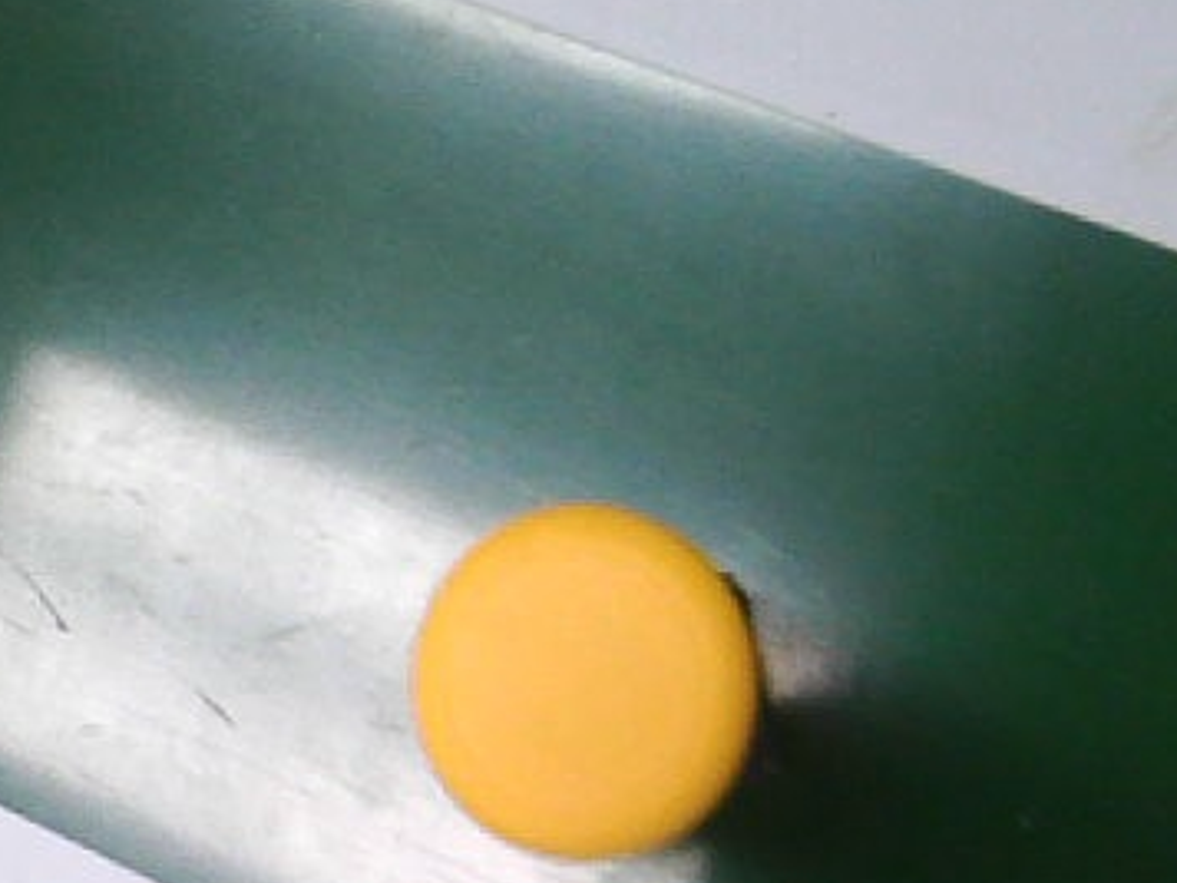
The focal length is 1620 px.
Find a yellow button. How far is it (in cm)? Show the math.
Location: (590, 672)
Endpoints: (586, 504), (586, 854)
Apparent size = 854 - 504 = 350 px
True size ≈ 3.2 cm
Depth = focal length × true size / apparent size = 1620 × 3.2 / 350 = 14.8 cm
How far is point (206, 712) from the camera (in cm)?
26.0
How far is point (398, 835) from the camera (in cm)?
25.3
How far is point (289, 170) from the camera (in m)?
0.261
